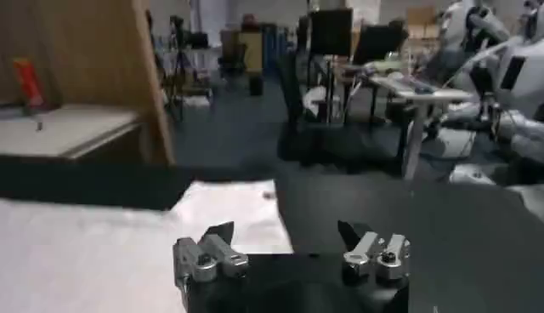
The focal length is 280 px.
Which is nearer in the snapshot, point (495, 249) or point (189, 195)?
point (495, 249)

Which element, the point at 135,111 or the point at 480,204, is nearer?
the point at 480,204

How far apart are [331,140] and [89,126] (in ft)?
4.086

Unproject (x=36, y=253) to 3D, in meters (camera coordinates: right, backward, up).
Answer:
(-0.355, -0.408, -0.140)

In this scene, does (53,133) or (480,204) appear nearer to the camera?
(480,204)

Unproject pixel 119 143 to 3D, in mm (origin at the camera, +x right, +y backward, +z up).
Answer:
(-727, -1291, 78)

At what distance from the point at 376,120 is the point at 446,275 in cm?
352.0

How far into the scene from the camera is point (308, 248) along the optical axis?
423 millimetres

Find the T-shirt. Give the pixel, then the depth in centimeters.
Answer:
(127, 238), 44.1 centimeters

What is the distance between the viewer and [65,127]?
1.039 meters

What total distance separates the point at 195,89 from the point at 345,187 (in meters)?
4.956

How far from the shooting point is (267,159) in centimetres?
276.4

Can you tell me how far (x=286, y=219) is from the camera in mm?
489

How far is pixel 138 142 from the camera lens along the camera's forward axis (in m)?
1.308

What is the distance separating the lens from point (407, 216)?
49.1 centimetres

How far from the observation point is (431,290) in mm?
349

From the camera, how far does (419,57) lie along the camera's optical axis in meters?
2.183

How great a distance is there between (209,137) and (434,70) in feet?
7.941
